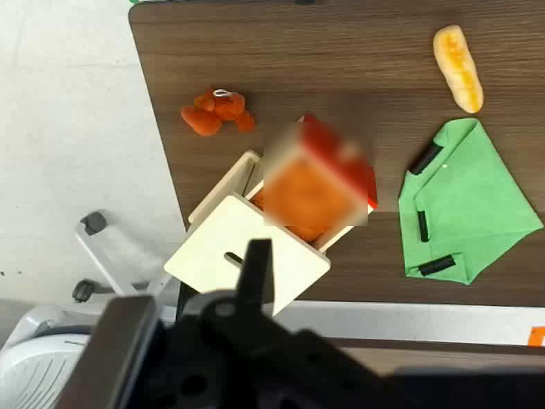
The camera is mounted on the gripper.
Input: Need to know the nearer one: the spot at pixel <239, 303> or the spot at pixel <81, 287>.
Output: spot at pixel <239, 303>
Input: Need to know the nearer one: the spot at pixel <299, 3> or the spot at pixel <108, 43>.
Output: spot at pixel <299, 3>
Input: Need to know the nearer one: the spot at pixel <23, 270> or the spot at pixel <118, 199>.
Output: spot at pixel <118, 199>
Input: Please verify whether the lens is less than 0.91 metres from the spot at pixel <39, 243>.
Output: No
